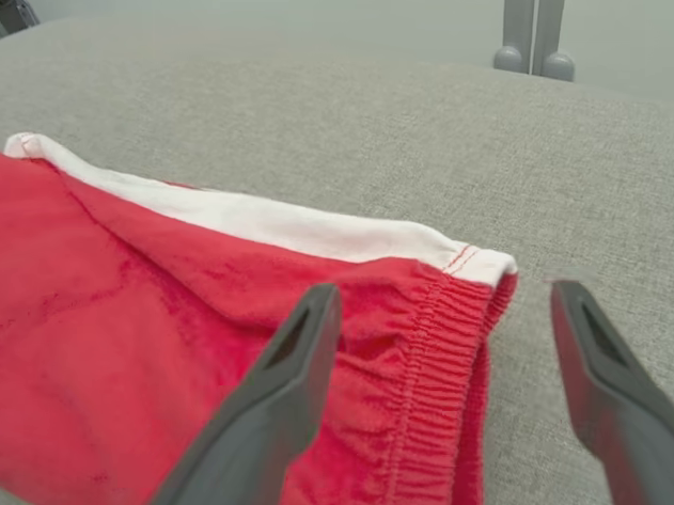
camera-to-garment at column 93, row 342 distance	8.4 inches
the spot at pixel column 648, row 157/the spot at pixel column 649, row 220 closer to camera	the spot at pixel column 649, row 220
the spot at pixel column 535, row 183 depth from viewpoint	10.3 inches
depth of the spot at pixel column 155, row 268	9.2 inches
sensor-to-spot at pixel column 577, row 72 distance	25.4 inches
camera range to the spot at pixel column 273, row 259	7.7 inches
